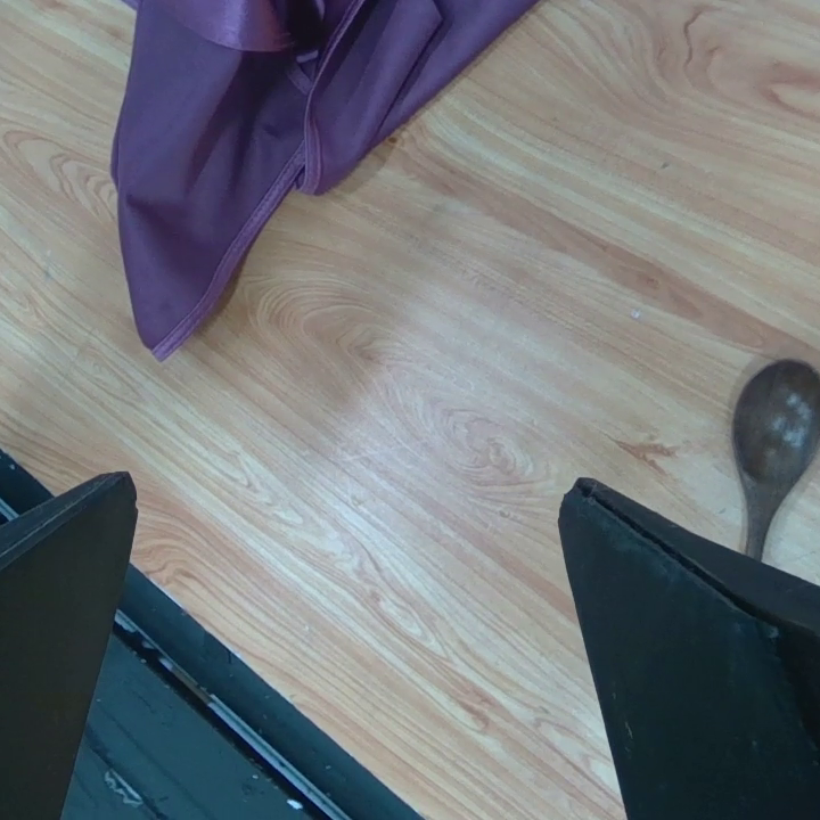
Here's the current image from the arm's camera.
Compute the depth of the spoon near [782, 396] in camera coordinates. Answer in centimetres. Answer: 29.0 centimetres.
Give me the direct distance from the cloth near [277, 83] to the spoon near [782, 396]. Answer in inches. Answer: 10.7 inches.
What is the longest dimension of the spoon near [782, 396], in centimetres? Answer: 7.1 centimetres.
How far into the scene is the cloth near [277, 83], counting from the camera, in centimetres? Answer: 36.6 centimetres.
